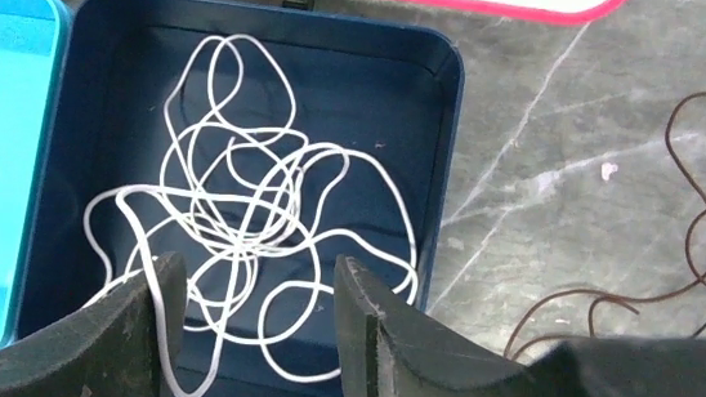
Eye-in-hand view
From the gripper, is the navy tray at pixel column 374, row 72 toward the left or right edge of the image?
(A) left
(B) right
(B) right
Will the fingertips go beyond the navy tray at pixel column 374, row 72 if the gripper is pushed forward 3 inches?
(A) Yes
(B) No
(B) No
